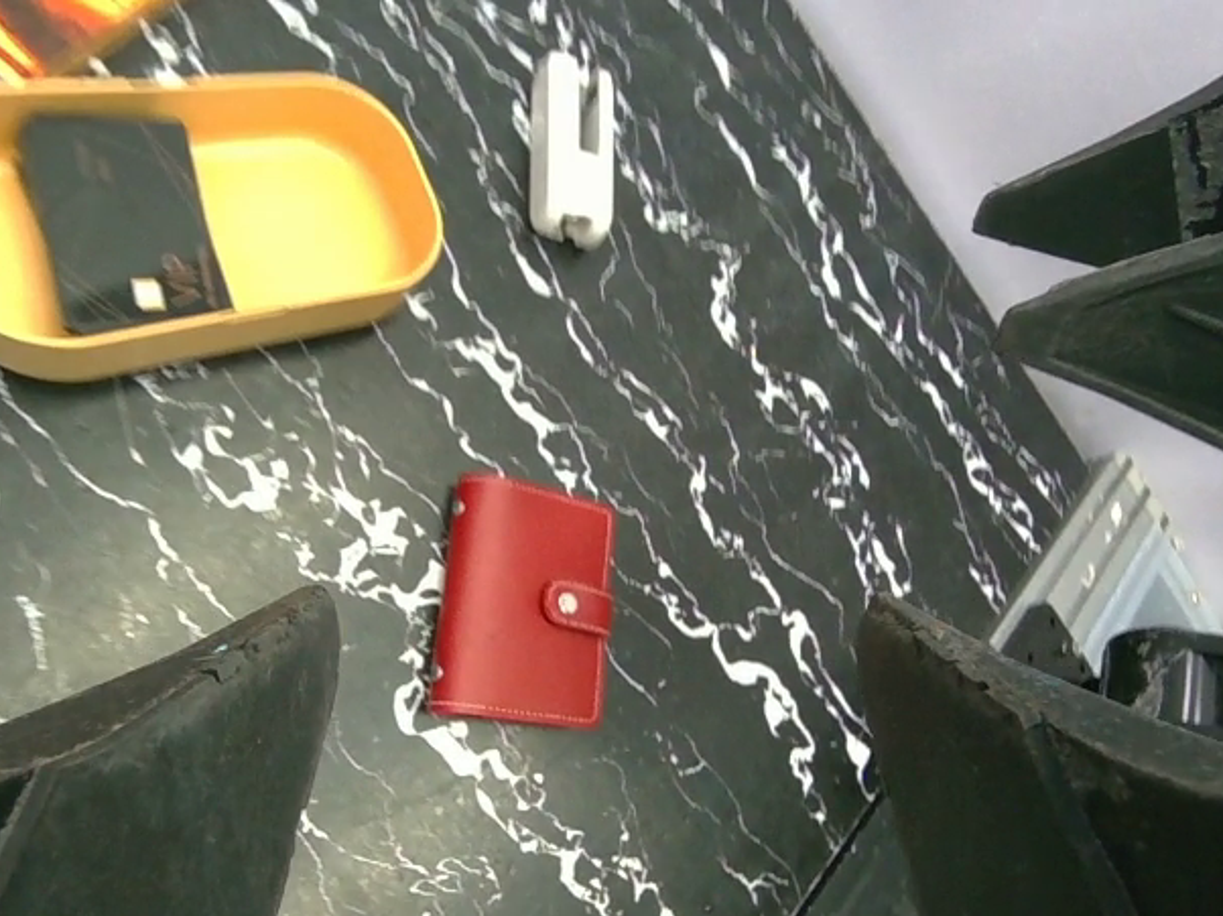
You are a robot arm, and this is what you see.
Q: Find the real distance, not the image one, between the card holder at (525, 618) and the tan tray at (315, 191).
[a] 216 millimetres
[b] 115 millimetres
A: a
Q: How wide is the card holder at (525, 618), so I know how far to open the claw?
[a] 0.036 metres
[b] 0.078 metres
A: b
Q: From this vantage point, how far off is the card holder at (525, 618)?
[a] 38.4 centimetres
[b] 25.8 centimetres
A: a
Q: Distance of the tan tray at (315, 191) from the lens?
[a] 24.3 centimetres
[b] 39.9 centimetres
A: b
